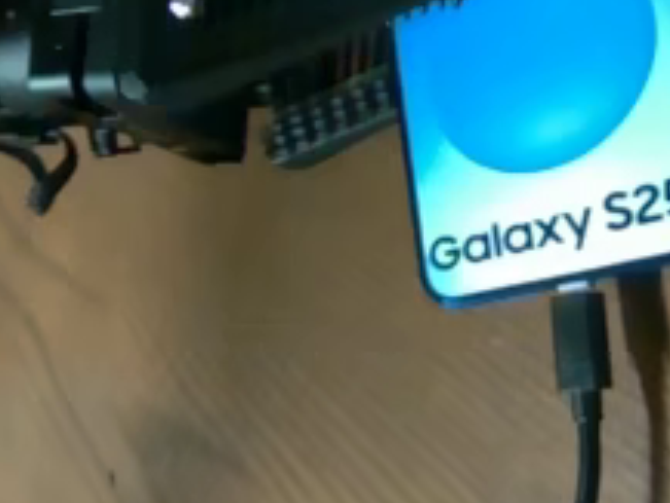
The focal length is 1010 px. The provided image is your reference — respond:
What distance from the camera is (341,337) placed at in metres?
0.337

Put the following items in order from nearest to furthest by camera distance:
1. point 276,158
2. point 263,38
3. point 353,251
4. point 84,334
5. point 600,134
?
point 263,38 < point 600,134 < point 276,158 < point 353,251 < point 84,334

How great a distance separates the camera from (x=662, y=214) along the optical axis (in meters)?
0.240

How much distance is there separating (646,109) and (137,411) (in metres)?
0.279

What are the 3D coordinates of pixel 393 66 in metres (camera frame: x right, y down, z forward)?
(0.015, -0.054, 0.308)

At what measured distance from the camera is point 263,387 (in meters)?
0.372

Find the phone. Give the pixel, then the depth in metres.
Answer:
(557, 38), 0.263 metres

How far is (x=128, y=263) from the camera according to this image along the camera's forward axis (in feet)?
1.526

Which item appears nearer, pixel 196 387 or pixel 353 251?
pixel 353 251

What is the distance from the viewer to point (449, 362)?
0.299 meters

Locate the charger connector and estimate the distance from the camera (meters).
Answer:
[582, 347], 0.253 meters

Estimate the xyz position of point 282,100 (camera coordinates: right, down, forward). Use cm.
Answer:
(-1.7, -4.6, 31.1)

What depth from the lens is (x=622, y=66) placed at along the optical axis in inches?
9.81

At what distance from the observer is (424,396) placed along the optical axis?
306mm

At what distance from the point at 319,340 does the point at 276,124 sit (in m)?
0.078

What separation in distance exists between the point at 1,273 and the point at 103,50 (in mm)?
418

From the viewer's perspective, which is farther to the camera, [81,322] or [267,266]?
[81,322]

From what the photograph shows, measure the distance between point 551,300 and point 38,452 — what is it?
373mm

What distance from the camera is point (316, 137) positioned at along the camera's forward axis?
0.307 meters
